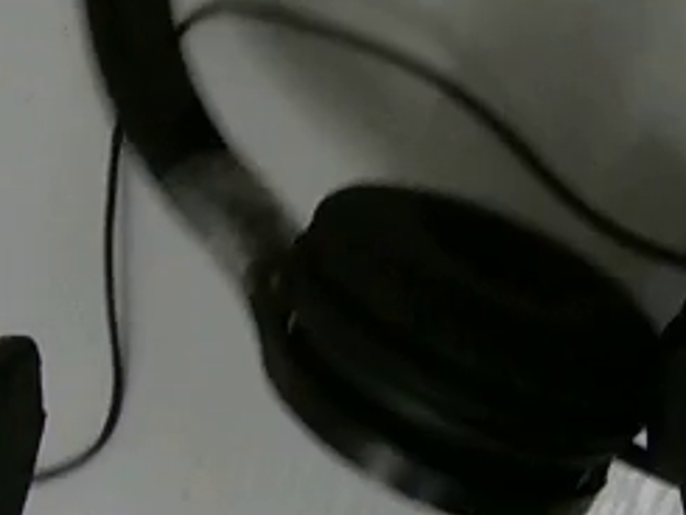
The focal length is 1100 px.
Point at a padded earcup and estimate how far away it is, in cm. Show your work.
Pixel: (471, 328)
Edges: (284, 283), (649, 369)
Apparent size = √((649 - 284)² + (369 - 283)²) = 375 px
Physical size ≈ 5.7 cm
Distance from the camera = focal length × physical size / apparent size = 1100 × 5.7 / 375 = 16.7 cm
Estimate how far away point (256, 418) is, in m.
0.268
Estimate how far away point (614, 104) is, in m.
0.208
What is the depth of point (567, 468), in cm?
16.0
